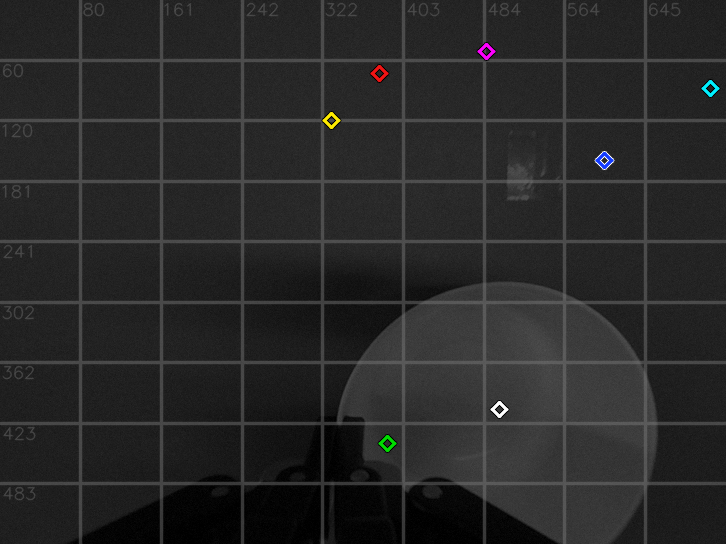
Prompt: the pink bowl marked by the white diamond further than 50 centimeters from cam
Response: No.

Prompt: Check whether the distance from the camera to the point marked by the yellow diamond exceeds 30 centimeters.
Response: No.

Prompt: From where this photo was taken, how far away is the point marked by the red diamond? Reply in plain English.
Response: The camera is separated from the point marked by the red diamond by 19 centimeters.

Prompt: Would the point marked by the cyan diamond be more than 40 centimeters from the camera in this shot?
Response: No.

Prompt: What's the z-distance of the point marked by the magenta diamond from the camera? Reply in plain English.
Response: The image puts the point marked by the magenta diamond at a depth of 19 centimeters.

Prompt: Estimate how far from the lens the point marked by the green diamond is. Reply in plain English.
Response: The estimated depth of the point marked by the green diamond from the camera is 20 centimeters.

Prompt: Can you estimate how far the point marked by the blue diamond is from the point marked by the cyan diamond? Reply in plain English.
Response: The point marked by the blue diamond lies at a distance from the point marked by the cyan diamond of about 5 centimeters.

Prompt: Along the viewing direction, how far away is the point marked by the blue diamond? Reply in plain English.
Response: The camera sees the point marked by the blue diamond at a depth of 19 centimeters.

